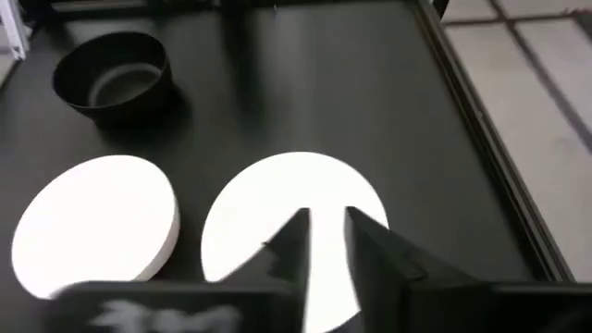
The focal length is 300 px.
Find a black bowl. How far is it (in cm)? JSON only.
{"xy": [112, 77], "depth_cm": 48.9}
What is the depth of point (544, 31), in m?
1.88
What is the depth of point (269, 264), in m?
0.06
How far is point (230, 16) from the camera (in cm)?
57.1
